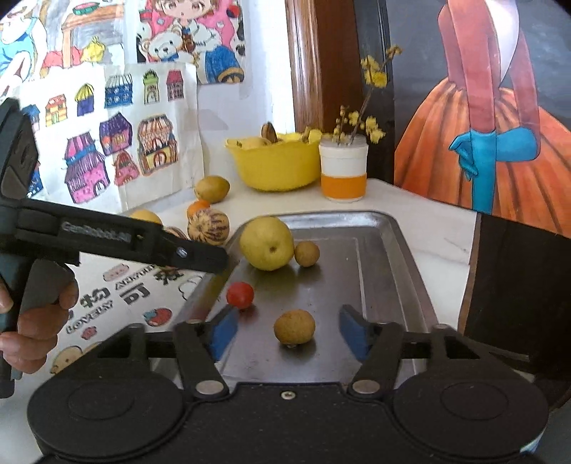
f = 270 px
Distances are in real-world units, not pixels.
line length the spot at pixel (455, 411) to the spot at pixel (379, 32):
80.3 centimetres
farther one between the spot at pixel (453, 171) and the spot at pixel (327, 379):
the spot at pixel (453, 171)
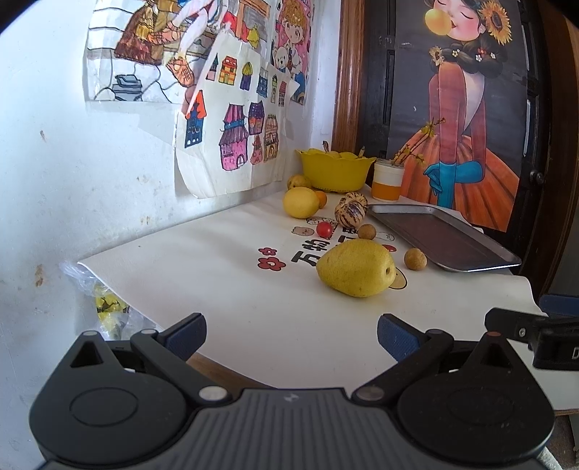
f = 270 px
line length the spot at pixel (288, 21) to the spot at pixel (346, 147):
41.9 centimetres
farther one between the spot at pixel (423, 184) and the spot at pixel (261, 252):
the spot at pixel (423, 184)
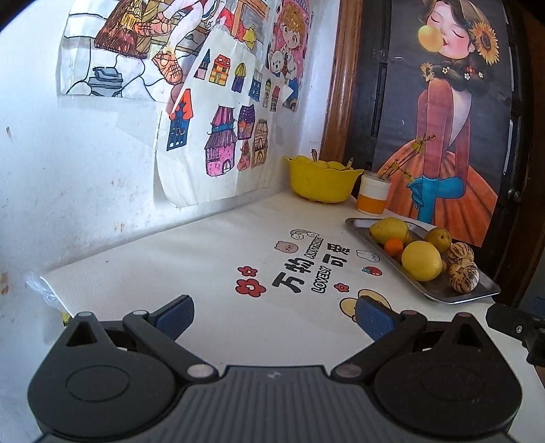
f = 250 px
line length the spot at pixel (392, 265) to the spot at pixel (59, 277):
40.5 centimetres
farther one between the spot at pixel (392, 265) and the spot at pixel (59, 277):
the spot at pixel (392, 265)
